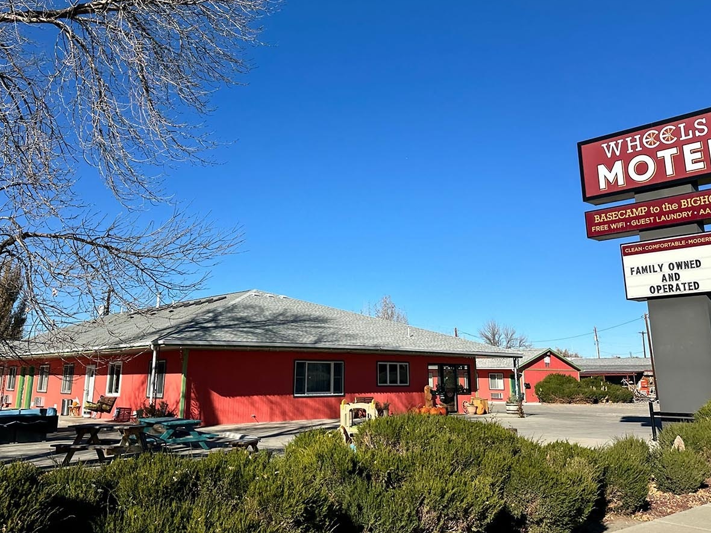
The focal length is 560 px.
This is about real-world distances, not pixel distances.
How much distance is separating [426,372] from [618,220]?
36.0 ft

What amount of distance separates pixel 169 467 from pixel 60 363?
79.5 feet

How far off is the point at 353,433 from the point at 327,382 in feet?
47.0

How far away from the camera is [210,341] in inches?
680

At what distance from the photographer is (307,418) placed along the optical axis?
67.4 feet

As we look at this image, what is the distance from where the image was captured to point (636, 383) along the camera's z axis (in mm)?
56776

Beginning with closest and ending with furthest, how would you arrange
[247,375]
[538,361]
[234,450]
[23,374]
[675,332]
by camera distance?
1. [234,450]
2. [675,332]
3. [247,375]
4. [23,374]
5. [538,361]

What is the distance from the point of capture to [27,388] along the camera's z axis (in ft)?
90.8

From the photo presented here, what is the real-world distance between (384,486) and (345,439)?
2707 millimetres

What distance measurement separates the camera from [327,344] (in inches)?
807

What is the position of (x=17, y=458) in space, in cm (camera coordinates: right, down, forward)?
(-699, 398, 1142)

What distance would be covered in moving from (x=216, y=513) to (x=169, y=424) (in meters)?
8.94

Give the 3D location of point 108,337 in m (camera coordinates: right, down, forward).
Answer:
(-9.66, 2.79, 21.72)

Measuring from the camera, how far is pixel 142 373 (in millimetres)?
20053

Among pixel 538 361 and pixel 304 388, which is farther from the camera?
pixel 538 361

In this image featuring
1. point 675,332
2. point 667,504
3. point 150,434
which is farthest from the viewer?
point 675,332

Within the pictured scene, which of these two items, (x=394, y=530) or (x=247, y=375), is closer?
(x=394, y=530)

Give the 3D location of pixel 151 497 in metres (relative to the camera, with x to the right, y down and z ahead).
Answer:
(-1.36, 1.55, 3.71)

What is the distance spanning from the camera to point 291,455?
5.52 m

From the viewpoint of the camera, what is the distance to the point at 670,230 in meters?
15.2

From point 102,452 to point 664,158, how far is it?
49.8 ft

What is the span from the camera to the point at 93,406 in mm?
21903

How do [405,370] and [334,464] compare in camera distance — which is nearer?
[334,464]
